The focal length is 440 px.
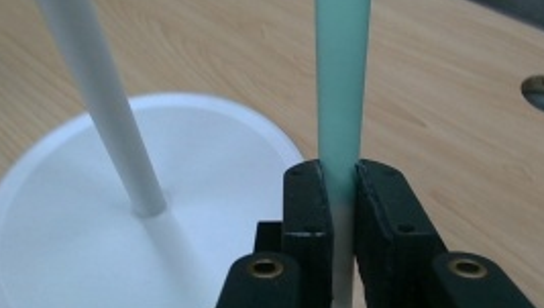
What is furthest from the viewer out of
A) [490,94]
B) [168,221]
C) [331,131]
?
[490,94]

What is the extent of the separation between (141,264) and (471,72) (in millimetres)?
307

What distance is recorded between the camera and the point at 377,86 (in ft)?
1.204

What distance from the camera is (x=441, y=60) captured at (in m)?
0.389

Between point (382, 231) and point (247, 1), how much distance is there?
0.413 meters

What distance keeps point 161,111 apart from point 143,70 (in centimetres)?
6.4

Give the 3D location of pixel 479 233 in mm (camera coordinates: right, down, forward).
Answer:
(135, 51, 276)

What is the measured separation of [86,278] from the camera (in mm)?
256

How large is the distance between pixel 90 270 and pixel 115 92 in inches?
4.46

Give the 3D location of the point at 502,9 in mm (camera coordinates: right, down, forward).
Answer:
(806, -505, 1508)

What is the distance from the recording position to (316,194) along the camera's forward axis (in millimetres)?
89

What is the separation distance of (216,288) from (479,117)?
24.1 centimetres

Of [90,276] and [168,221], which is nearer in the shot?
[90,276]

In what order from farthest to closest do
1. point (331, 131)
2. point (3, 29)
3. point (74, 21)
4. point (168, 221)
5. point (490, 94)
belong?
point (3, 29) → point (490, 94) → point (168, 221) → point (74, 21) → point (331, 131)

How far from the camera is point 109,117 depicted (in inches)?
8.42

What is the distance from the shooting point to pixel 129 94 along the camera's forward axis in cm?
36.7

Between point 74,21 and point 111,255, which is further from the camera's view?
point 111,255

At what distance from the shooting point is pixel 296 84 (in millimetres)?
371

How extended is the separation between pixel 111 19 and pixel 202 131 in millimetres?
185

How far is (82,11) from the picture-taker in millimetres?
175

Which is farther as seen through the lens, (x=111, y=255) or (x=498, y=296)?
(x=111, y=255)

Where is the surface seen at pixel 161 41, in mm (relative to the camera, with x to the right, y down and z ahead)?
(-98, -101, 411)

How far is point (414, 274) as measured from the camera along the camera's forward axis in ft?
0.247
